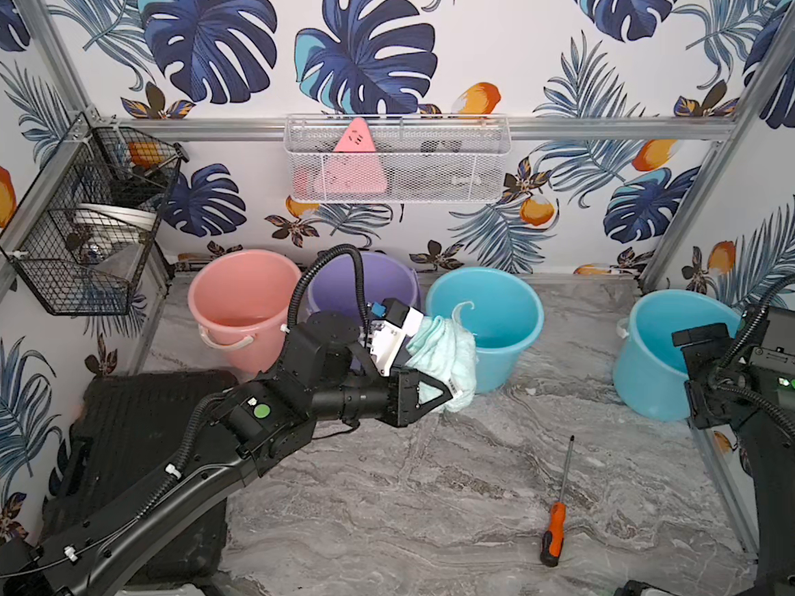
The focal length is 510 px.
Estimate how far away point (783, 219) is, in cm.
85.7
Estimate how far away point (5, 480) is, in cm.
75.7
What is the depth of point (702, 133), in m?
0.960
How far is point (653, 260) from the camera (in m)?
1.208
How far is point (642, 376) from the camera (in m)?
0.887
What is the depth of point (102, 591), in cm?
38.6
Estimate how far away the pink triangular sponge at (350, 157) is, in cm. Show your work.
Physical size ≈ 13.1 cm
Edge pixels: (350, 119), (350, 195)
Size in the image = 195 - 119 = 76 px
Distance from the camera = focal length · physical size / size in the image = 510 · 13.1 / 76 = 87.9 cm
